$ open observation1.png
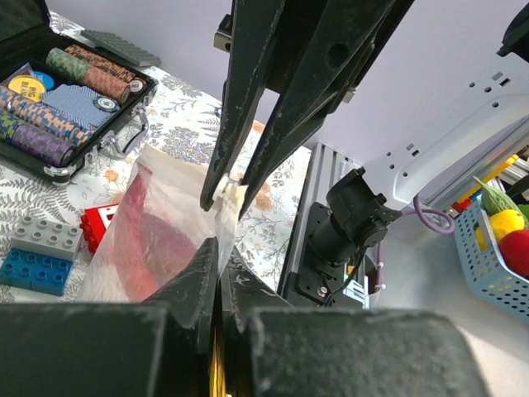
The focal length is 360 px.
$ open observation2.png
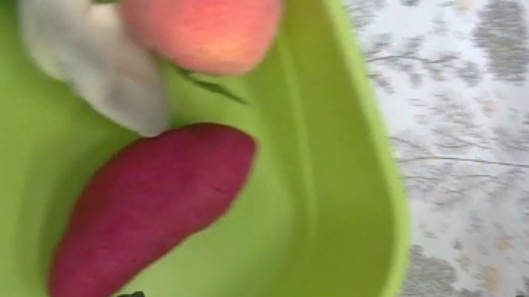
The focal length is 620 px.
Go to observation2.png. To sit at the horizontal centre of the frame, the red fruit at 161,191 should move right.
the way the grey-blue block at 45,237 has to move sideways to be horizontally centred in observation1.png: right.
